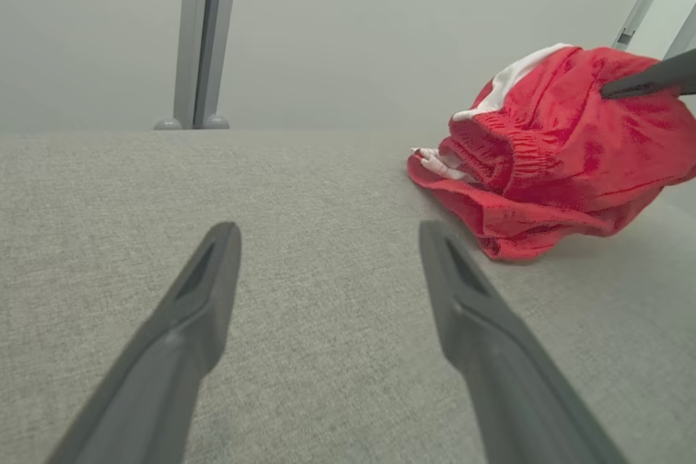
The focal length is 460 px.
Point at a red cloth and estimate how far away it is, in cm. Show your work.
Position in the image: (572, 156)
Edges: (465, 223), (666, 90)
Apparent span = √((666 - 465)² + (223 - 90)²) = 241 px
True span ≈ 15.3 cm
Depth = focal length · true span / apparent span = 460 · 15.3 / 241 = 29.2 cm
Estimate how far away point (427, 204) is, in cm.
31.8
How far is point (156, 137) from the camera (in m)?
0.320
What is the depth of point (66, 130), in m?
0.548
